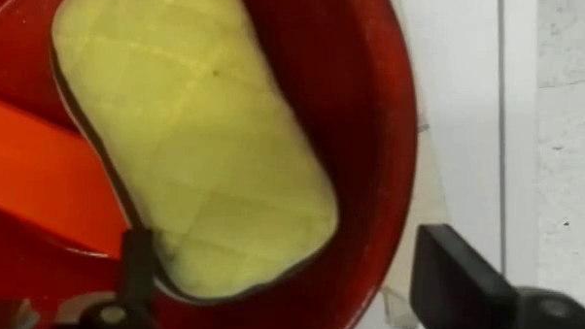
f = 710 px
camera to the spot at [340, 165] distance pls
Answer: 17.7 cm
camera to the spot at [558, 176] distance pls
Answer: 108.5 cm
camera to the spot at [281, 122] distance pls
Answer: 16.7 cm
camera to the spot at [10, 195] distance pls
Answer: 19.1 cm
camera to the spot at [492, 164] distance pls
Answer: 21.5 cm
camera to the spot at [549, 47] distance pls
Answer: 103.8 cm
